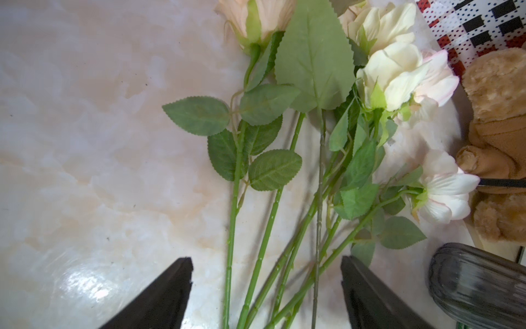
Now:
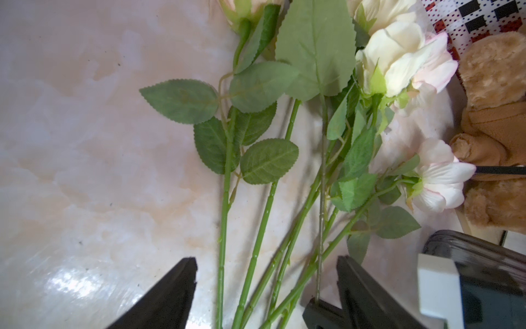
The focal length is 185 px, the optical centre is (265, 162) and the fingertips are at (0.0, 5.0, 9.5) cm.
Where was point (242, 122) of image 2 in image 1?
[250, 134]
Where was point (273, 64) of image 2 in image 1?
[278, 84]
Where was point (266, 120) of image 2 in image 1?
[272, 133]
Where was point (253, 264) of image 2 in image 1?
[258, 267]
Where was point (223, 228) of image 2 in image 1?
[232, 231]
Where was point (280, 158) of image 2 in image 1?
[285, 168]
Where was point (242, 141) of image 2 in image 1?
[250, 151]
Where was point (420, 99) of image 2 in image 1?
[423, 113]
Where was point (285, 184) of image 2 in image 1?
[290, 192]
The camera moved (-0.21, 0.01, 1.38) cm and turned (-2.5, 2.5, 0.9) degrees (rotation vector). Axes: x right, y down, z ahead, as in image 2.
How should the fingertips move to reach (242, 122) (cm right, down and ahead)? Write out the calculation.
Match in image 1: (250, 134)
Lens distortion: small
With the camera's turn undone = (250, 134) rotated by (2.5, -2.5, -0.9) degrees = (241, 126)
Parallax in y = 126 − 122 = 4 px, too small to triangulate
Depth by eye ≈ 15.3 cm
Right of the camera ≈ -1.9 cm
Down from the camera ≈ -3.1 cm
From the fingertips = (right, down, depth) − fingertips = (-1.9, -3.1, 15.3) − (0.0, 5.0, 9.5) = (-1.9, -8.1, 5.8) cm
Between the fingers? no
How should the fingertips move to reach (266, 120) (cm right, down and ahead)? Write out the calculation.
Match in image 1: (272, 133)
Lens distortion: small
With the camera's turn undone = (272, 133) rotated by (2.5, -2.5, -0.9) degrees = (263, 125)
Parallax in y = 125 − 120 = 5 px, too small to triangulate
Depth by eye ≈ 15.3 cm
Right of the camera ≈ 0.0 cm
Down from the camera ≈ -3.2 cm
From the fingertips = (right, down, depth) − fingertips = (0.0, -3.2, 15.3) − (0.0, 5.0, 9.5) = (0.0, -8.2, 5.8) cm
Between the fingers? no
